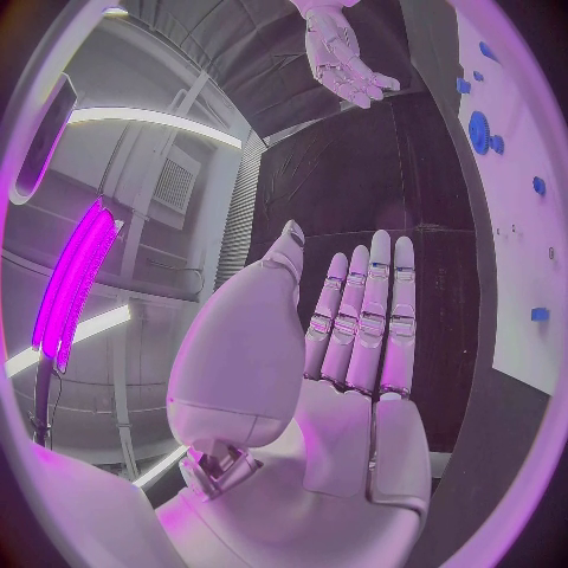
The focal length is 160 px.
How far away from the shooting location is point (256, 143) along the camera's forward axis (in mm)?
1542

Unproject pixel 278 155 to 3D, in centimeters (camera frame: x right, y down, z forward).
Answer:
(-6.7, -87.5, 118.1)

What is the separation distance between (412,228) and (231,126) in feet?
9.451

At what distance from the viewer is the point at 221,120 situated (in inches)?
78.54

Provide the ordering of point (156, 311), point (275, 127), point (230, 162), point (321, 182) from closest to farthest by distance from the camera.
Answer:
point (321, 182)
point (275, 127)
point (156, 311)
point (230, 162)

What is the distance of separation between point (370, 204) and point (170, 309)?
213.0cm

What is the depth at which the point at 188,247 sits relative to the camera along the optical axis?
183.4 cm

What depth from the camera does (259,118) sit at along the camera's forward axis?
3.533ft

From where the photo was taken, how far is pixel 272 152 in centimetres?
123.5

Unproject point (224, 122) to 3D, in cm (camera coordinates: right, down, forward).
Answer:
(-103.5, -216.9, 202.5)

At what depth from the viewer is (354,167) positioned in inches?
30.43

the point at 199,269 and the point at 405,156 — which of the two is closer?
the point at 405,156

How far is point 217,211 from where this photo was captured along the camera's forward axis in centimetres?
170.4

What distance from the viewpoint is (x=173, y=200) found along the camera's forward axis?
5.276ft

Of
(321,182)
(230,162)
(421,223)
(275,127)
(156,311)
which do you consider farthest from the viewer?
(230,162)

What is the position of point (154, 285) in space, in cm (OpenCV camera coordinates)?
(-150.3, 0.0, 146.2)

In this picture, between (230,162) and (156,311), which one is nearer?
(156,311)

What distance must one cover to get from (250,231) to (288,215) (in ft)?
1.362

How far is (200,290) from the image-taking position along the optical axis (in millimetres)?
1597

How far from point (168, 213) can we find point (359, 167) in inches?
79.93

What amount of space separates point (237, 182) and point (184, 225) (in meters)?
0.855

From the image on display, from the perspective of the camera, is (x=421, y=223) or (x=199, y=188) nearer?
(x=421, y=223)

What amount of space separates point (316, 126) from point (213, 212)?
1.365 meters
